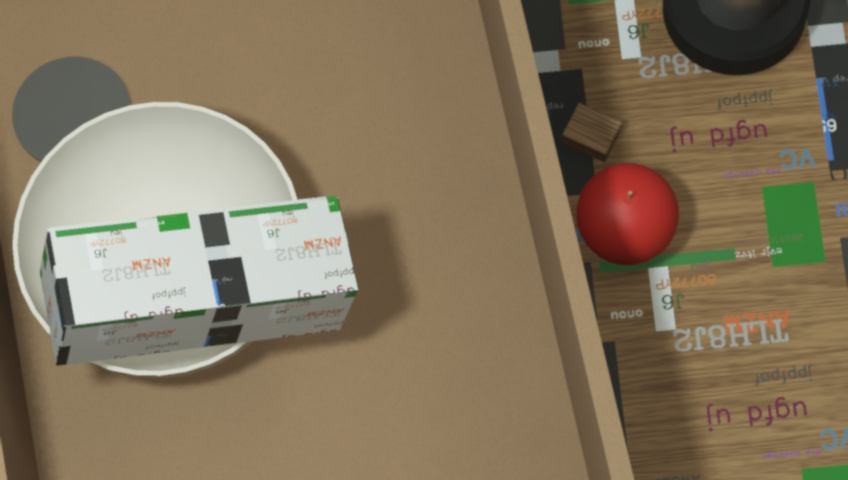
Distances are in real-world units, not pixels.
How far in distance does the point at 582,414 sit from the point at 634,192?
0.164 m

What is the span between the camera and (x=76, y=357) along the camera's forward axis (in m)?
1.785

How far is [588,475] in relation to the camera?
1.880 meters

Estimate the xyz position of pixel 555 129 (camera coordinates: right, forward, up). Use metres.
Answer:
(0.095, 1.972, 0.080)

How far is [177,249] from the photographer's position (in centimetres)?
176.9

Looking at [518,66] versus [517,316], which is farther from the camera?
[517,316]

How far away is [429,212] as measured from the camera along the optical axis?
195.1cm

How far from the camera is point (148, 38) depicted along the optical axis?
2.002 metres

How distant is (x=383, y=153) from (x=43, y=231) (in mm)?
250

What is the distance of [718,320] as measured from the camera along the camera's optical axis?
192.1 centimetres

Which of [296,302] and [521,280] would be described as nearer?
[296,302]

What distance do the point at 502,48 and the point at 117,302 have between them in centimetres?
32.9

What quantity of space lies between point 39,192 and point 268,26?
223 mm

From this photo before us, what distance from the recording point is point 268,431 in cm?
190.1

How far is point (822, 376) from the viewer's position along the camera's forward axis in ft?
6.251

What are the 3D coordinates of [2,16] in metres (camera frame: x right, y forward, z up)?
(-0.310, 2.012, 0.165)

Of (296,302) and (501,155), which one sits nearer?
(296,302)
